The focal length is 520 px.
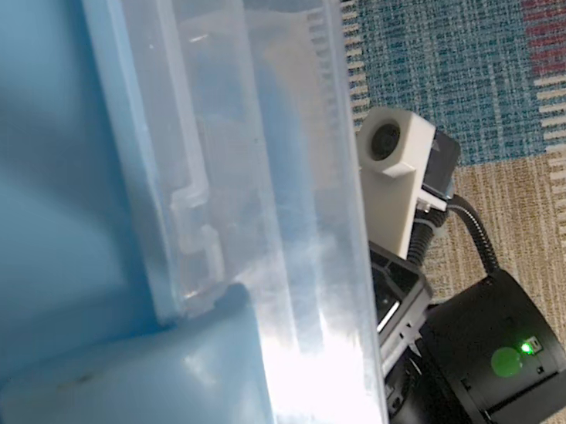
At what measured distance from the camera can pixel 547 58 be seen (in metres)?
0.633

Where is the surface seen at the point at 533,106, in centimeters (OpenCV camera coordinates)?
(29.6, -12.0, 63.6)

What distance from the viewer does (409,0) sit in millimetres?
648

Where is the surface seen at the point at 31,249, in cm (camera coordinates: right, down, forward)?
(-4.1, 0.6, 8.2)

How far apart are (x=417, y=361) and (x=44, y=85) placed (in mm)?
260

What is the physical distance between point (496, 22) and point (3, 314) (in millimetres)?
673

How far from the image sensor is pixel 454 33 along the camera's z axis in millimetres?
643

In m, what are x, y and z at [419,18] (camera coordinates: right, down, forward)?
(0.166, -0.227, 0.647)

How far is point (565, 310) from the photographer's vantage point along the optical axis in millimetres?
637

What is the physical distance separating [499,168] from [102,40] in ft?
2.071

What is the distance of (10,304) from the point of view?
8.3 cm

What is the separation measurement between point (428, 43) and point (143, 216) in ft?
2.058

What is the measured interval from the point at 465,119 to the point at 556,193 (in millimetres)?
133

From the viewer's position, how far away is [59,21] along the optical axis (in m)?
0.077

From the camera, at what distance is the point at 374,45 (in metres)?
0.653

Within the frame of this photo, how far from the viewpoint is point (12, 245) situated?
0.081 metres

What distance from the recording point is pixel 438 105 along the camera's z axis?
64.7 cm
